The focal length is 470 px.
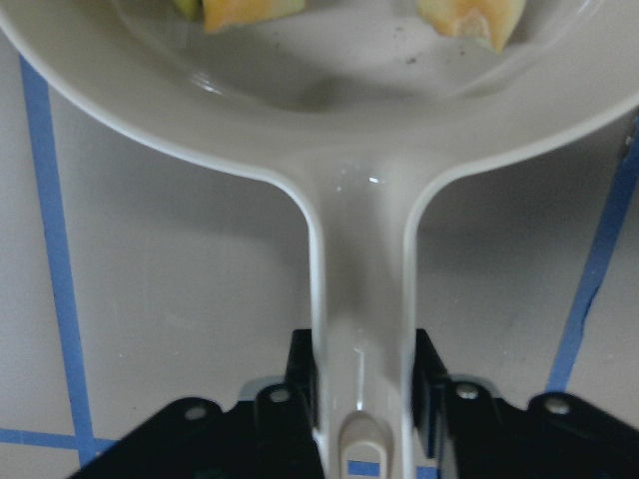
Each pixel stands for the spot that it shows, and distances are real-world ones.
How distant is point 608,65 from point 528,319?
117 mm

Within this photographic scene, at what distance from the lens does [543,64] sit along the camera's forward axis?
166 mm

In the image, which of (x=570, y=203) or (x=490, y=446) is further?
(x=570, y=203)

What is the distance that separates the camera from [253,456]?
3.14 inches

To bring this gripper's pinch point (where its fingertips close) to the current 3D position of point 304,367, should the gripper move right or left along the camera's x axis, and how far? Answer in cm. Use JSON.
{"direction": "left", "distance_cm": 1.8}

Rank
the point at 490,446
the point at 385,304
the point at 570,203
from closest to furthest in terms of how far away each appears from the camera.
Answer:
the point at 490,446
the point at 385,304
the point at 570,203

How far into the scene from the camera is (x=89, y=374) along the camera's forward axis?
0.232 meters

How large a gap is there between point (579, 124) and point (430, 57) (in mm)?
65

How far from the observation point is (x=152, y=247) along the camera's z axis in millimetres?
206

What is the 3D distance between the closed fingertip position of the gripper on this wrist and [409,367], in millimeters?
21

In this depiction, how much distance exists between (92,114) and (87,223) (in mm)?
97

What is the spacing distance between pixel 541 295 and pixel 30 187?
0.228 metres

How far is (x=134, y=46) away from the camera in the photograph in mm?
159

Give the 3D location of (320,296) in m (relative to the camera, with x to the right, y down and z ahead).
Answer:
(-0.002, 0.018, 0.142)

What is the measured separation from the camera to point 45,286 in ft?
0.702

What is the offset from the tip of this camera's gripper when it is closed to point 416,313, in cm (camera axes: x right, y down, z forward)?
(3.0, -0.4, 5.6)

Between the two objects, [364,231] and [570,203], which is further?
[570,203]

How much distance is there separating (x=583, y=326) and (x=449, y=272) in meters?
0.070

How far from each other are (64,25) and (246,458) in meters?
0.129

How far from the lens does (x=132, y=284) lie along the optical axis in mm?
213

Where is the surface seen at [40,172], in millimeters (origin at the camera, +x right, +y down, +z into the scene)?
(-120, -28, 194)

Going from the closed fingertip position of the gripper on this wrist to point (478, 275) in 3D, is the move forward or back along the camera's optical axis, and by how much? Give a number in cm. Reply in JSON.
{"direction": "forward", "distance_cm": 4.8}

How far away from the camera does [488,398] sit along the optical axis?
0.106 meters

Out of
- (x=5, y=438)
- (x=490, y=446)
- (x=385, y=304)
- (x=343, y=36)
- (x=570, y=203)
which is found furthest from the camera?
(x=5, y=438)

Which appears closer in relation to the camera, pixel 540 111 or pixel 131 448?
pixel 131 448

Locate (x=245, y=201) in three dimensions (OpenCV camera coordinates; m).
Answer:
(-0.035, -0.016, 0.197)

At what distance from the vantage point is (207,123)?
153 millimetres
